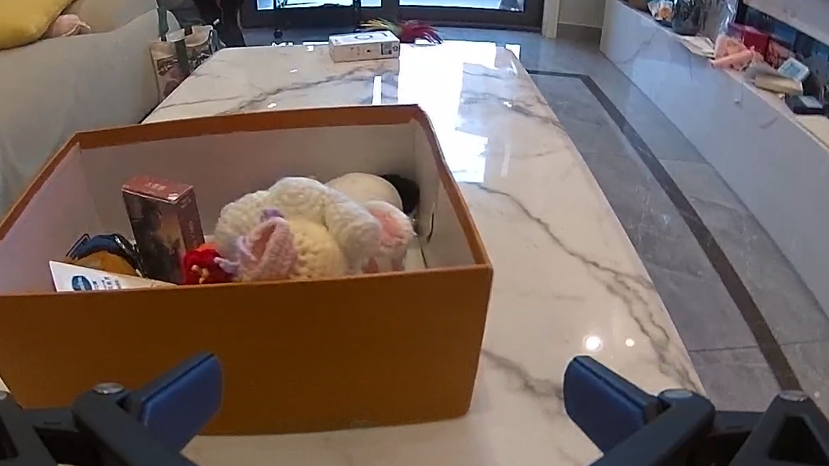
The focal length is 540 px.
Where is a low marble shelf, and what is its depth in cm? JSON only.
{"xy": [795, 150], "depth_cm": 99.7}
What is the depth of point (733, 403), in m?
0.738
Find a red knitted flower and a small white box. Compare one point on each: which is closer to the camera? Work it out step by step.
Red knitted flower: pixel (201, 265), depth ≈ 33.8 cm
Small white box: pixel (365, 46), depth ≈ 85.9 cm
Comparison: 33.8 < 85.9
Closer to the camera: red knitted flower
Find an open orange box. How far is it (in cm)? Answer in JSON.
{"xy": [290, 343], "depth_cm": 25.4}
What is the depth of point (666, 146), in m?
1.539
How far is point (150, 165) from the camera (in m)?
0.404
